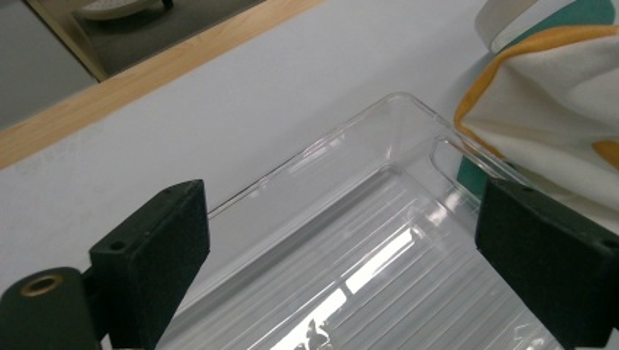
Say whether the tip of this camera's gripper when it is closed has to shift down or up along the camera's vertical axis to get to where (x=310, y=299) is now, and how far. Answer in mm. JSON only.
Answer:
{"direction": "down", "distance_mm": 74}

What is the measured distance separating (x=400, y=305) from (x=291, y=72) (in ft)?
0.802

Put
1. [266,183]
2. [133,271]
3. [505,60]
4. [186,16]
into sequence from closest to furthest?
[133,271]
[505,60]
[266,183]
[186,16]

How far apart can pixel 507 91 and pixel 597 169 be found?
0.216ft

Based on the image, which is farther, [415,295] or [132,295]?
[415,295]

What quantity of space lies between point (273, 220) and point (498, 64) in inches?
7.18

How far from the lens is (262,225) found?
241 millimetres

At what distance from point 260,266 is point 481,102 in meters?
0.184

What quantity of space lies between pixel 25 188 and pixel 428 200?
0.360 m

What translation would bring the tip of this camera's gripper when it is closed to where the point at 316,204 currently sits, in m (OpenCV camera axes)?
(-0.005, 0.016, 0.131)

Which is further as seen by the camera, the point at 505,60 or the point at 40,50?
the point at 40,50

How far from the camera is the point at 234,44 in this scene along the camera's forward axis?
1.328ft

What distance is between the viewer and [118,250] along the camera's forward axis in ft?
0.200

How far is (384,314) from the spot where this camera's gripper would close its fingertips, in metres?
0.121

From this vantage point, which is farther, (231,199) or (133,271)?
(231,199)

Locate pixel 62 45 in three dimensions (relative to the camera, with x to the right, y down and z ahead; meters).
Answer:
(-0.876, -0.457, 1.110)

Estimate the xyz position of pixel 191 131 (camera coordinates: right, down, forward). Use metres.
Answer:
(-0.114, -0.042, 0.305)

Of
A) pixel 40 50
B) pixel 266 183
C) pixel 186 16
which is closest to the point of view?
pixel 266 183

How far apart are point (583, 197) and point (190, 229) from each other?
226 mm

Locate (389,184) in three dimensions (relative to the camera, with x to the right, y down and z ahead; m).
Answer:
(0.061, 0.007, 0.246)

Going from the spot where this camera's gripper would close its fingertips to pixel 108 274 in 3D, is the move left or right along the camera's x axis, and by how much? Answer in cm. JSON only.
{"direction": "left", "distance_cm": 4.9}

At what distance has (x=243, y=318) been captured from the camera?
20.7cm

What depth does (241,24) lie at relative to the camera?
1.401ft

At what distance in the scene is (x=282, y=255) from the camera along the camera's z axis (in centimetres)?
22.6

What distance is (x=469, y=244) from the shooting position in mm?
213

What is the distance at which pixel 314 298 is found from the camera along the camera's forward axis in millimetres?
207

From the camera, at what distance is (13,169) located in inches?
12.20
